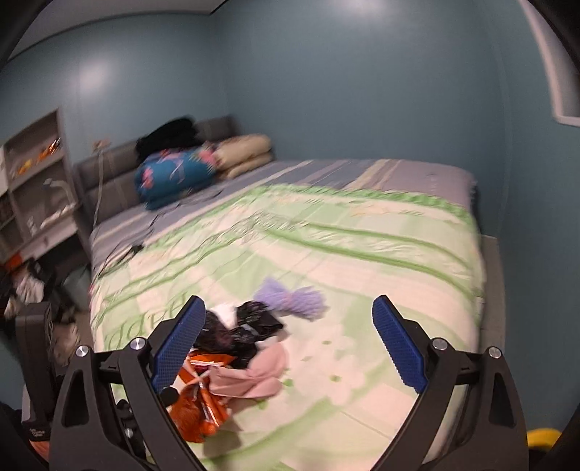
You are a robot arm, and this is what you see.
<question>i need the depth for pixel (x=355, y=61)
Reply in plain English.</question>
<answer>The camera is separated from pixel (x=355, y=61) by 121.0 cm.</answer>
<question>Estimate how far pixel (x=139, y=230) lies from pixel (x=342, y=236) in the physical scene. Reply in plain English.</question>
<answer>In the real scene, pixel (x=342, y=236) and pixel (x=139, y=230) are separated by 114.8 cm, point to point.</answer>
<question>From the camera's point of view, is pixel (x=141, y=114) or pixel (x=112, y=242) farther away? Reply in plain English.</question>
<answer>Comparing pixel (x=112, y=242) with pixel (x=141, y=114), the object at greater depth is pixel (x=141, y=114).</answer>
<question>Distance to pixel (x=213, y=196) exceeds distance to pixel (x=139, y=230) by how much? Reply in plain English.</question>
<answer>The front-to-back separation from pixel (x=139, y=230) back to pixel (x=213, y=196) is 27.7 cm.</answer>
